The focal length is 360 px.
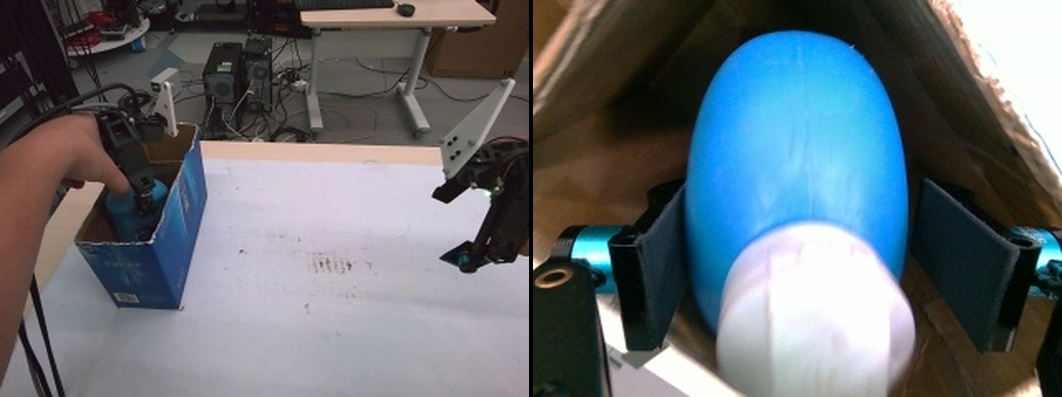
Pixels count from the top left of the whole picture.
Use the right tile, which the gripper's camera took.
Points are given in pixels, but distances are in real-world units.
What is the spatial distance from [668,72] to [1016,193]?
0.639ft

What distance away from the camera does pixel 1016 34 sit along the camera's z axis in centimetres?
22.9

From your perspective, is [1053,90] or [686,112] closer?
[686,112]

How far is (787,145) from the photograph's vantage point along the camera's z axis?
0.249 feet

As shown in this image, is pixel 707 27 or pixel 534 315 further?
pixel 707 27

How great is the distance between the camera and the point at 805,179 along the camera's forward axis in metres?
0.07

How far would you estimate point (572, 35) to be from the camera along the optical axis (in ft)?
0.22

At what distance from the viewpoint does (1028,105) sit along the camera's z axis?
248mm

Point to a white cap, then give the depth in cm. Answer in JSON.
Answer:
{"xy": [813, 315], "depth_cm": 5.9}

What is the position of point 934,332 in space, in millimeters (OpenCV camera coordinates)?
(51, 51, 139)

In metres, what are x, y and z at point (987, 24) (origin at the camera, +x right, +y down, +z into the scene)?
(0.115, -0.106, 0.225)

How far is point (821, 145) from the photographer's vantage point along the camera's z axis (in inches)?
3.02

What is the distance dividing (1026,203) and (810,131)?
0.186ft

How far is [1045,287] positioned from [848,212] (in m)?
0.04

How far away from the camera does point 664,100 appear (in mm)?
212

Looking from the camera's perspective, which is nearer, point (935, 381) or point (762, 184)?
point (762, 184)

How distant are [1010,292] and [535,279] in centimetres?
9.1

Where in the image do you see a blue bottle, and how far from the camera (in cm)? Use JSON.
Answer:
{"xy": [797, 150], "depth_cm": 7.6}

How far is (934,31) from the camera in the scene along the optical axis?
3.18 inches
